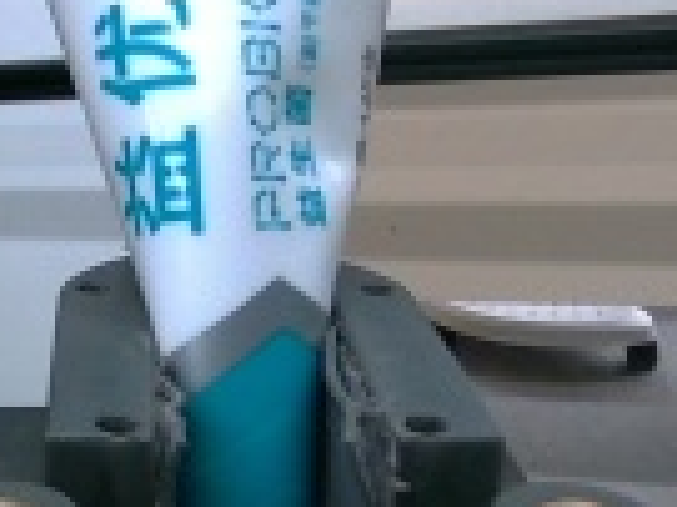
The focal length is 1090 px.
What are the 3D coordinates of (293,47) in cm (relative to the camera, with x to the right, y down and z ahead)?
(-0.4, -1.5, 8.2)

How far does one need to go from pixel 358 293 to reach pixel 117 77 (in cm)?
3.0

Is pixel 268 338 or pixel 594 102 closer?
pixel 268 338

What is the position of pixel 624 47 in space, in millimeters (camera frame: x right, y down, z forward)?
(238, -176, 1004)

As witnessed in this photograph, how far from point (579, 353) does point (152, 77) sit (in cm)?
201.2

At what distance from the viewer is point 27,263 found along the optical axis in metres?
1.554

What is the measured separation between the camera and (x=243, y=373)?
0.085m

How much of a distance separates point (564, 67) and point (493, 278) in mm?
480

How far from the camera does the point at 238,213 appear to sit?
0.083 m

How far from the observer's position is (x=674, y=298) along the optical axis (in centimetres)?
141.4

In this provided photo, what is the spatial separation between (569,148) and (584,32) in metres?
0.377

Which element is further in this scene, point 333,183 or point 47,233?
point 47,233

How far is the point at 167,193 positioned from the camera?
8.2 cm

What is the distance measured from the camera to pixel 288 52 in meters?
0.082

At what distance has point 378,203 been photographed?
145.0 centimetres

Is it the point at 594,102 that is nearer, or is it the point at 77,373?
the point at 77,373

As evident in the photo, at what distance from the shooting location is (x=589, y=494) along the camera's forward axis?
0.078 m

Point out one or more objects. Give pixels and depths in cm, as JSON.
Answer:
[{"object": "tube", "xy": [213, 2], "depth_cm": 7.9}]
